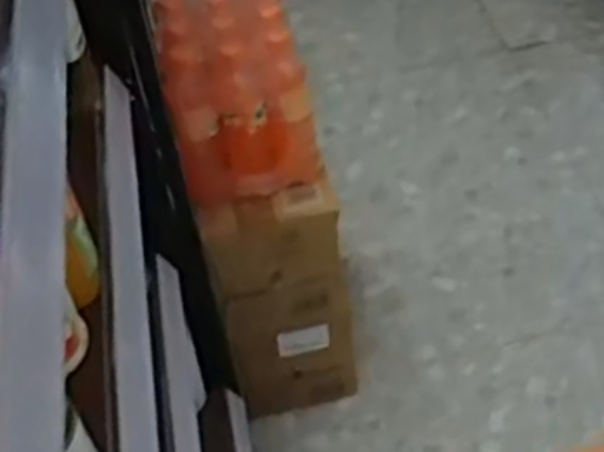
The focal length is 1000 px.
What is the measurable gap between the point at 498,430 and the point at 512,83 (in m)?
0.891

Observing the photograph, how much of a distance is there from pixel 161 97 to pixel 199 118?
2.58 inches

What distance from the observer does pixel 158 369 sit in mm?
1227

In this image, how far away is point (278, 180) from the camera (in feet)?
4.689

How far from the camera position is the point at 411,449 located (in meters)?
1.719

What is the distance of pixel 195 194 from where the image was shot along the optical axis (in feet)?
4.598

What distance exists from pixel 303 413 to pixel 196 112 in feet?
1.999

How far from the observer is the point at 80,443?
27.17 inches

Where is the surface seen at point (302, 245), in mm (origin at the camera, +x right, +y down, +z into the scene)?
(2, 27, 1454)

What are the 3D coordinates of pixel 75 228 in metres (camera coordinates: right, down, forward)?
(-0.176, 0.001, 0.824)

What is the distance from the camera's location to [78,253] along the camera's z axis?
837mm

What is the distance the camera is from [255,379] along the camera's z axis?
164.8 centimetres

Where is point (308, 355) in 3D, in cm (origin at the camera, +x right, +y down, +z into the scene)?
(1.4, 20.8, 164.5)

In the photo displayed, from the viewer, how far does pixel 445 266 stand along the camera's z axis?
6.500 ft

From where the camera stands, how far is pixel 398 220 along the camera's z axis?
2.018 metres
